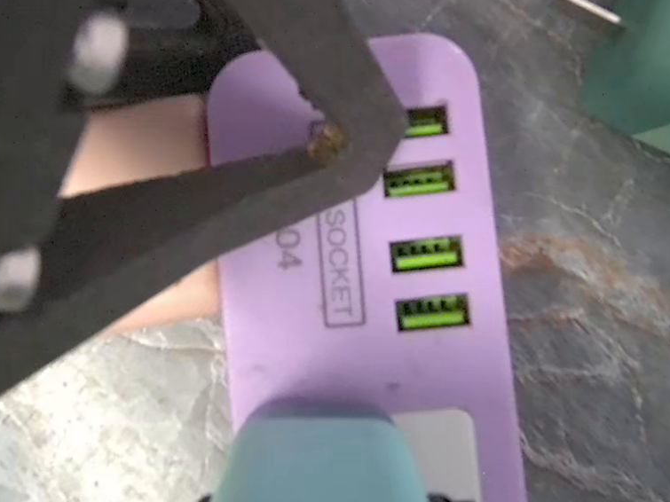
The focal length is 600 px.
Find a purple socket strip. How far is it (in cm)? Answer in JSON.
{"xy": [313, 286], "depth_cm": 10.4}
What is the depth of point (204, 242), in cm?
7.8
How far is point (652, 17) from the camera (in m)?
0.112
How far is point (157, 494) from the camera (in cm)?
13.2
